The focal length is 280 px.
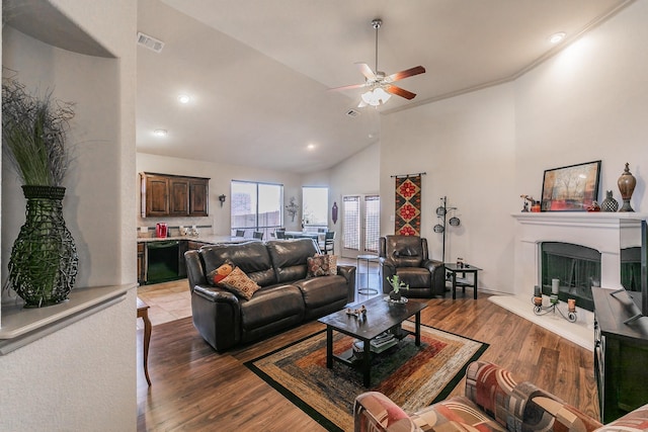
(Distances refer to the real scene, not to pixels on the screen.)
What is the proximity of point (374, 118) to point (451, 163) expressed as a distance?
7.58 feet

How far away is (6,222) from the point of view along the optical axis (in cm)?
119

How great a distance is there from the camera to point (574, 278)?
12.0ft

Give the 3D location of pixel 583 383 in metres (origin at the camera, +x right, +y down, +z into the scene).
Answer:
(2.17, 1.40, 2.33)

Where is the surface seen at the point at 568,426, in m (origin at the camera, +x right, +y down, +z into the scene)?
(1.00, 0.86, 1.14)

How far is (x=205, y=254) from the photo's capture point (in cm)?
338

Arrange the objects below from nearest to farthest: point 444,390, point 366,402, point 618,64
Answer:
point 366,402
point 444,390
point 618,64

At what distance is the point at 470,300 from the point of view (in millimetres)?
4527

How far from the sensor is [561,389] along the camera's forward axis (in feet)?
7.45

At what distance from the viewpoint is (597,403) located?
2084mm

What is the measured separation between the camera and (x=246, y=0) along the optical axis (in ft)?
9.98

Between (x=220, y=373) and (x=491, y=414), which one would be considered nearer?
(x=491, y=414)

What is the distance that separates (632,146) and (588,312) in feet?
6.32

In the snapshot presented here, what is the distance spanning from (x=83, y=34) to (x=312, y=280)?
3.18 meters

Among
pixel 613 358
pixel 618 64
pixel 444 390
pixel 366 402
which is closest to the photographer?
pixel 366 402

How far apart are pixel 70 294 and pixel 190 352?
1.87m

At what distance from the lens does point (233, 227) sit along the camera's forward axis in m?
8.02

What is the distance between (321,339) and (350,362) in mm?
671

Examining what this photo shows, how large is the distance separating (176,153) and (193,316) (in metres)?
4.59

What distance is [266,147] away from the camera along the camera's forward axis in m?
7.26

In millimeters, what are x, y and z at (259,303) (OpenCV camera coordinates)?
(-703, 952, 3053)

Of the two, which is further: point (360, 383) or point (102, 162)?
point (360, 383)

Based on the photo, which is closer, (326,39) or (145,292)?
(326,39)
